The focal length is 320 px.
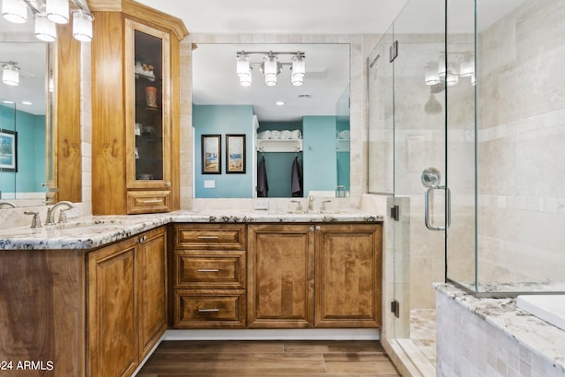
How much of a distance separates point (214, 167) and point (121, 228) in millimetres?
1304

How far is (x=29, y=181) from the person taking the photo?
6.02 feet

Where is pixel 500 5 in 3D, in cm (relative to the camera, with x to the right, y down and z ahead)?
(103, -87, 149)

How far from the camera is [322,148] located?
2858 millimetres

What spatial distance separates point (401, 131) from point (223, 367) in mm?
1956

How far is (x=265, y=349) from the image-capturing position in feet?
7.28

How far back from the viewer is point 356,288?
7.60ft

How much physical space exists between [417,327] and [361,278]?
1.54 ft

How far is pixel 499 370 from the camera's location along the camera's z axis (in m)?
0.94

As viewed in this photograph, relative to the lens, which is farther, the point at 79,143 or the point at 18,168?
the point at 79,143

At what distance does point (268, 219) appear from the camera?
230 cm

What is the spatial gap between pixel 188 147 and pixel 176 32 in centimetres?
98

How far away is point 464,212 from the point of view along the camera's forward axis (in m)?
1.29

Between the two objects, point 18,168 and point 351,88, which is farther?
point 351,88

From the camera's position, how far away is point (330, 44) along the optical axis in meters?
2.87

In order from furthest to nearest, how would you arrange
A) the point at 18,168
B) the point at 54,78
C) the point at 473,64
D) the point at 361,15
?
the point at 361,15 > the point at 54,78 > the point at 18,168 > the point at 473,64

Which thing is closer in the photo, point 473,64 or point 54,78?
point 473,64

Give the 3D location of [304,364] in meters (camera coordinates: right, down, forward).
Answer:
(0.14, 1.13, 2.05)

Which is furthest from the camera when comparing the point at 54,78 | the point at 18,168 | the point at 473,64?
the point at 54,78

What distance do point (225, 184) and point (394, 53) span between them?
1.74m

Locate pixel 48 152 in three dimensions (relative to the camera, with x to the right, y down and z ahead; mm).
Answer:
(-1481, -228, 2001)

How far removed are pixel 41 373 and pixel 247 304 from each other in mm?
1242

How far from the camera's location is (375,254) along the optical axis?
231 centimetres
